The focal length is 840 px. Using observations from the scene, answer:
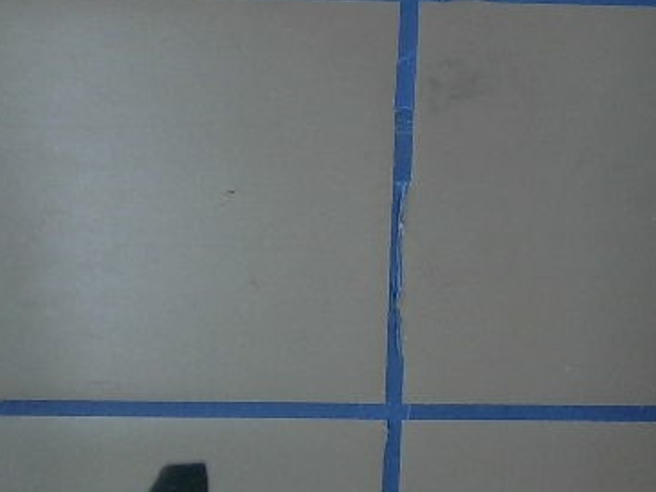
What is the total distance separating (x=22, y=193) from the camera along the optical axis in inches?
18.54

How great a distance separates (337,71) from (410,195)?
79mm

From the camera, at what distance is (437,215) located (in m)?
0.464

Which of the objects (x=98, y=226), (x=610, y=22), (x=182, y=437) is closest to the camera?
(x=610, y=22)

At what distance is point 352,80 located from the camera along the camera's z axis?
1.454ft

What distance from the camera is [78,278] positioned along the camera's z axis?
48.5cm

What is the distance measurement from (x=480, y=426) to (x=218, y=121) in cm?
23.3

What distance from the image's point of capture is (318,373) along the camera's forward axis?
49.6 centimetres

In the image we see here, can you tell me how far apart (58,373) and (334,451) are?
16.5 centimetres

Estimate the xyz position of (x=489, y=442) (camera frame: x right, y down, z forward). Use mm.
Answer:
(96, 117, 504)

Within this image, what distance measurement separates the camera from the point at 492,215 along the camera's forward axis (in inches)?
18.19

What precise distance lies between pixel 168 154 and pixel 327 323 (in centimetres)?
13.0

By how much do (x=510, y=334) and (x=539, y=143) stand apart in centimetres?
11.3

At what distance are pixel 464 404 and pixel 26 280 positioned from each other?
0.850 ft

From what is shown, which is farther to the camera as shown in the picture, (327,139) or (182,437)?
(182,437)

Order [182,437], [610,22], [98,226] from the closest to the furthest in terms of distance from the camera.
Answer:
[610,22] < [98,226] < [182,437]

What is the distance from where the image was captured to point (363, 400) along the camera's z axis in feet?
1.639

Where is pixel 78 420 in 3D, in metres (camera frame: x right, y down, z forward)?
(-0.144, 0.101, 0.511)

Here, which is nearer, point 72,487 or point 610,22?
point 610,22

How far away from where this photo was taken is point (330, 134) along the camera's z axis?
1.485ft

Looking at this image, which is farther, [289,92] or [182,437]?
[182,437]

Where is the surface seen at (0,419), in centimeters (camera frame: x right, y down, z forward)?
(-18.9, 9.9, 51.3)

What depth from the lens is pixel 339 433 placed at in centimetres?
50.6
